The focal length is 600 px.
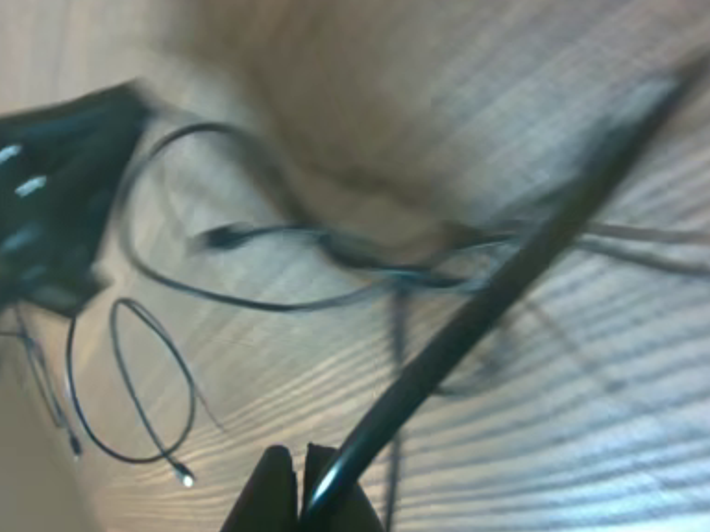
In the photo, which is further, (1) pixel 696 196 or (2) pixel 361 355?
(2) pixel 361 355

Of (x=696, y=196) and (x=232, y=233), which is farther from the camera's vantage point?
(x=232, y=233)

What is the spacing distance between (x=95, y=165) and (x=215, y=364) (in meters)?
0.19

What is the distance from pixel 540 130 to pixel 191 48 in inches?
7.42

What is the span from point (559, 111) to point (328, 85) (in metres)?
0.09

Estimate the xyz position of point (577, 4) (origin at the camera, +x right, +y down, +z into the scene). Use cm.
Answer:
(5.7, -6.8, 15.9)

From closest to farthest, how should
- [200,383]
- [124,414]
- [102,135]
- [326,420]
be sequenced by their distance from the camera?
[102,135]
[326,420]
[200,383]
[124,414]

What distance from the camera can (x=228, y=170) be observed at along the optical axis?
30.2 cm

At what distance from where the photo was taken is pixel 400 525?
0.30 meters

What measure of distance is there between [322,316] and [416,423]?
6.5cm

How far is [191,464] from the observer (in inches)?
19.08

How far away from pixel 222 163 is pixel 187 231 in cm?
6.9

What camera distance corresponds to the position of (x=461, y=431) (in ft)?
0.80

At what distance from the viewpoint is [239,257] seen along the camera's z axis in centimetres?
32.3

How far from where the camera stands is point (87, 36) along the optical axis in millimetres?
369

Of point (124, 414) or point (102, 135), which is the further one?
point (124, 414)

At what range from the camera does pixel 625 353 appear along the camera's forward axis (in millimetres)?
183

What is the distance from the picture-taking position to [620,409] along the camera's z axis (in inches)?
7.47

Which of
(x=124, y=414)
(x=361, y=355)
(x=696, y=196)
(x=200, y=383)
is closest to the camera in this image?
(x=696, y=196)

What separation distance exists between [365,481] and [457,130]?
189mm

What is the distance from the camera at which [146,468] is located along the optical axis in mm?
584

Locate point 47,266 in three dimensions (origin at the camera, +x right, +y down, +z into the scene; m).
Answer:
(-0.125, 0.000, 0.233)

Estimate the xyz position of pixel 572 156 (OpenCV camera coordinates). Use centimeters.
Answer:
(6.1, -3.1, 17.3)
